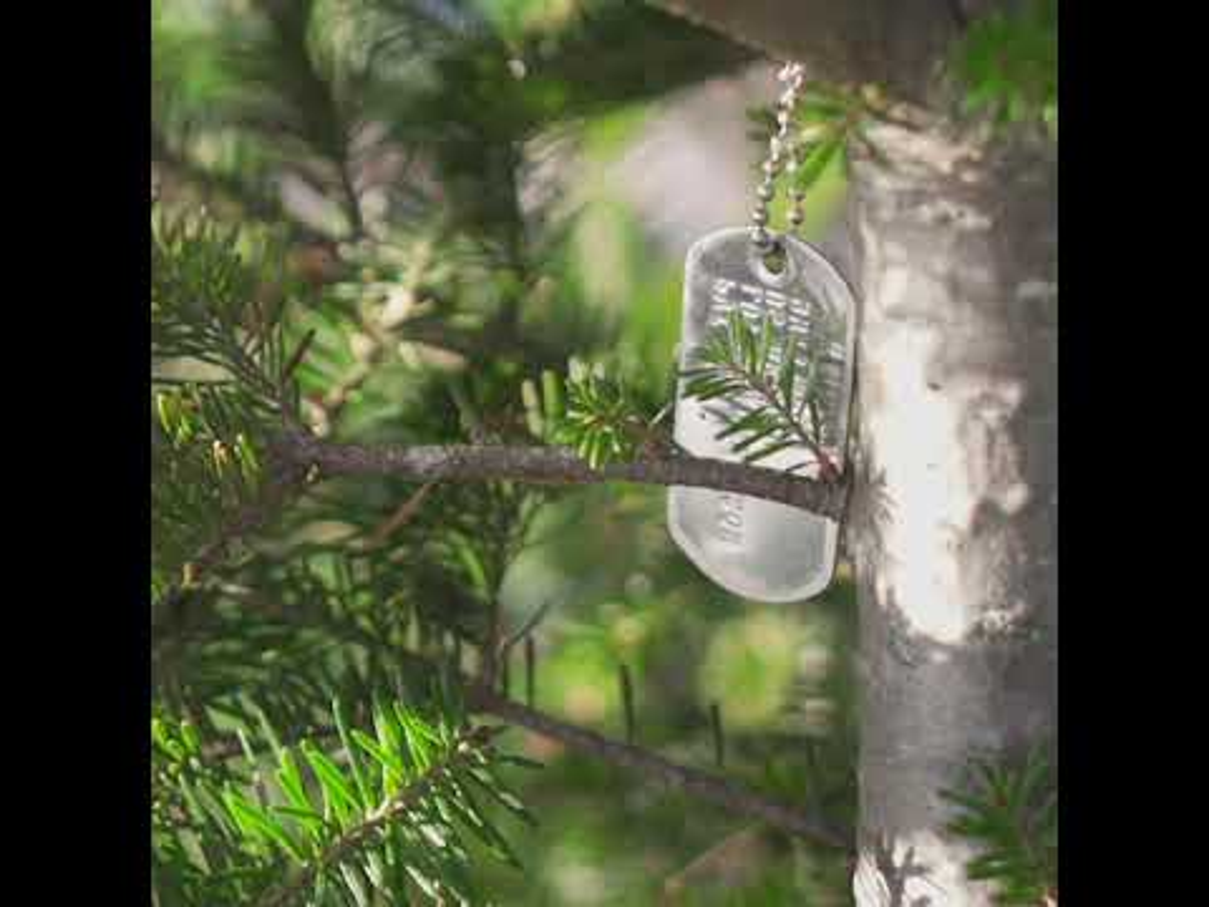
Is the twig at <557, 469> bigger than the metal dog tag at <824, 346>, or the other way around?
The twig.
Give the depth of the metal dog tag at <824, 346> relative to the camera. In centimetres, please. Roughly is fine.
35cm.
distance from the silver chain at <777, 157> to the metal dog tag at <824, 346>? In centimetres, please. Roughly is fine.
3cm.
